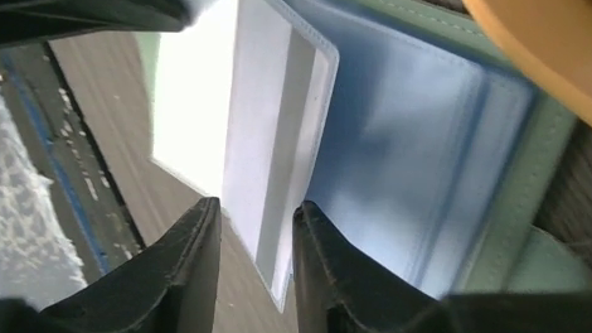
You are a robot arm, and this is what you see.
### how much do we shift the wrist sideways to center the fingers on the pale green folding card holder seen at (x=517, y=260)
Right 6.4 centimetres

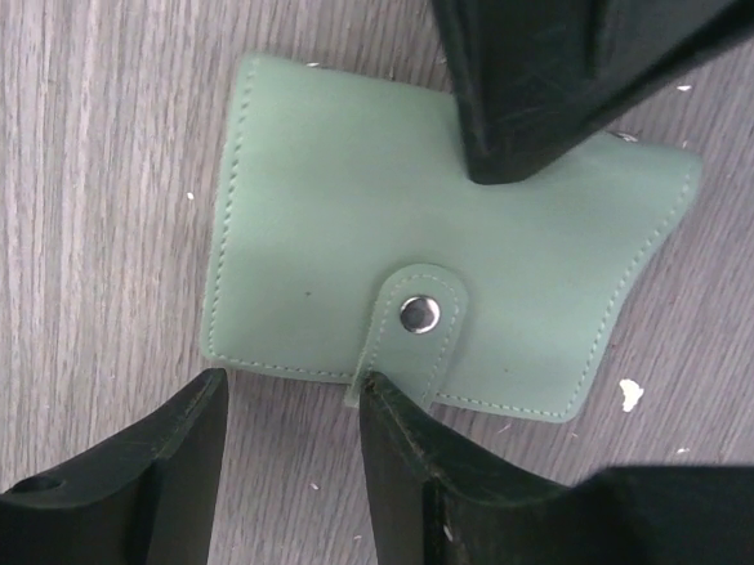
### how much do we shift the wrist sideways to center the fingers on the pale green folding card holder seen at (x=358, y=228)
Right 1.7 centimetres

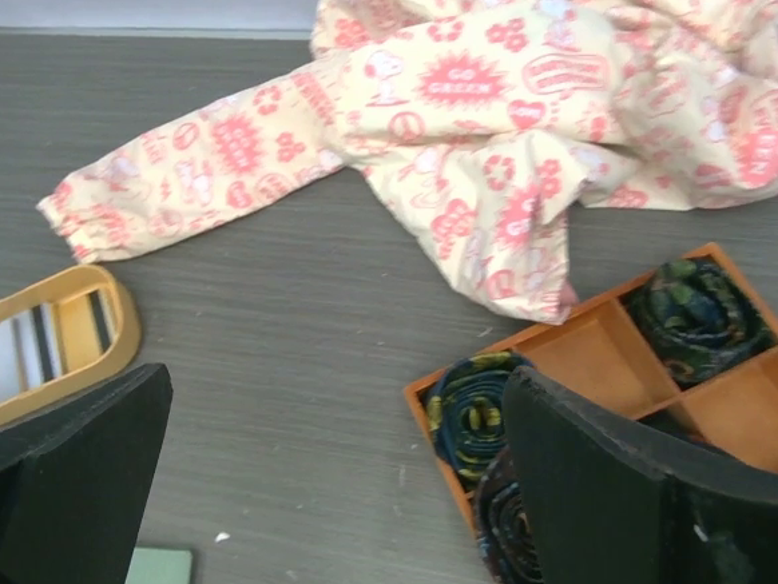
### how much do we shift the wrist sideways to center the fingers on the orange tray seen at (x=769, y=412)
Right 31.4 centimetres

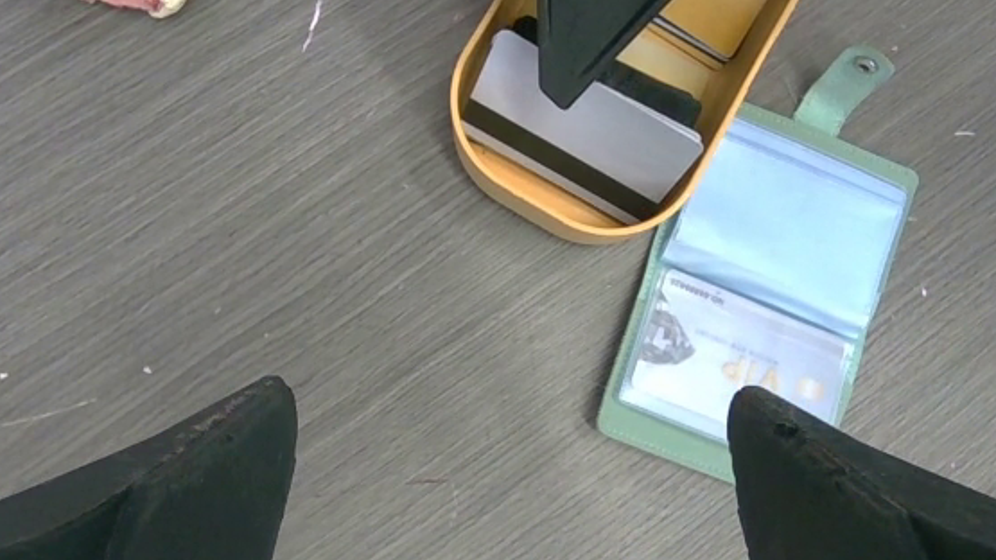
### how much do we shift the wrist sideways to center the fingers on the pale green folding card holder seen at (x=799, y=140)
Right 12.5 centimetres

